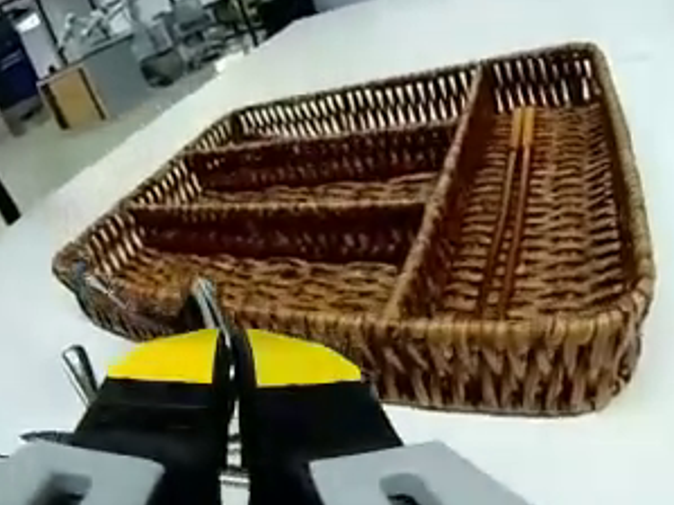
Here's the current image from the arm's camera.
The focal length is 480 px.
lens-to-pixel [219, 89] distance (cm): 76.8
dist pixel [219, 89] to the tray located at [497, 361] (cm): 73.3
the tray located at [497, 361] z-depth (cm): 16.0
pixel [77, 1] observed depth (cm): 443.5
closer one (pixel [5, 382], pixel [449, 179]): pixel [449, 179]
